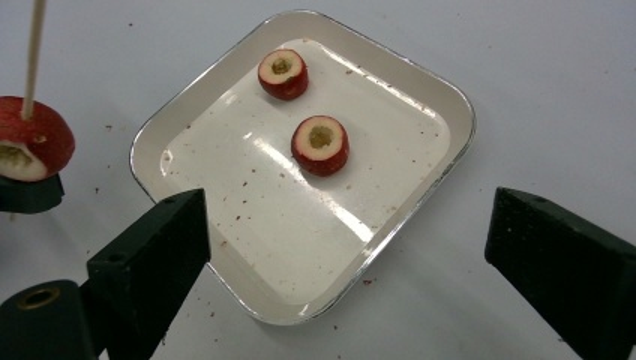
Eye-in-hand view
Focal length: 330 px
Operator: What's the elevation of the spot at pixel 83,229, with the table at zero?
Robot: 0.0 cm
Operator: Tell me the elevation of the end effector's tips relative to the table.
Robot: 5.8 cm
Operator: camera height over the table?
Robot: 16.3 cm
